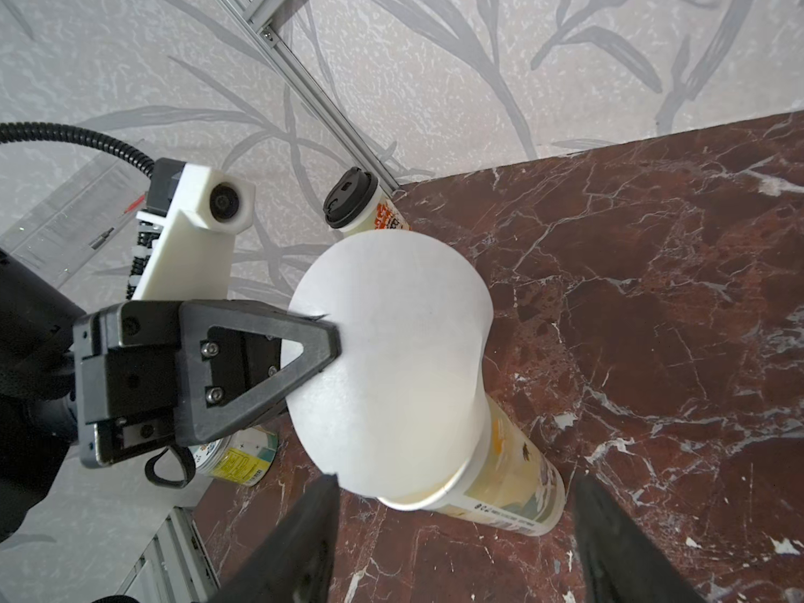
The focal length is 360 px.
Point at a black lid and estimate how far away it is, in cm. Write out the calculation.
Location: (348, 198)
Edge pixels: (328, 224), (369, 172)
Span in pixels = sqrt((369 - 328)^2 + (224 - 172)^2) = 66 px
Real span ≈ 8.5 cm
Distance = focal length * real span / span in pixels = 360 * 8.5 / 66 = 46.4 cm
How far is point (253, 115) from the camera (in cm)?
69.4
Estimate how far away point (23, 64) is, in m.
0.49
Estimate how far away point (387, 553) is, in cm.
37.0
